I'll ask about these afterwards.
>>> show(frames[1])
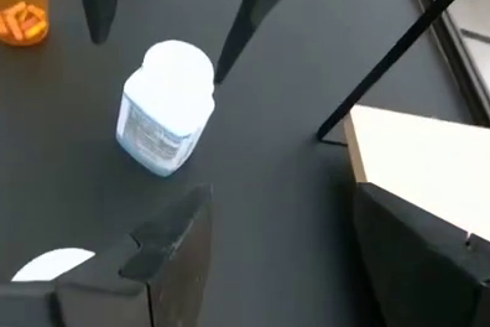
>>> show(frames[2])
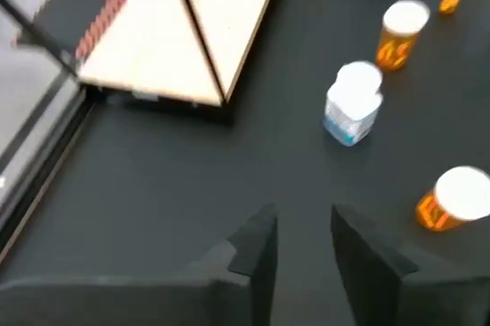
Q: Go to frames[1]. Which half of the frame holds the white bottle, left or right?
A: left
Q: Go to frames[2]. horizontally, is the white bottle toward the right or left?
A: right
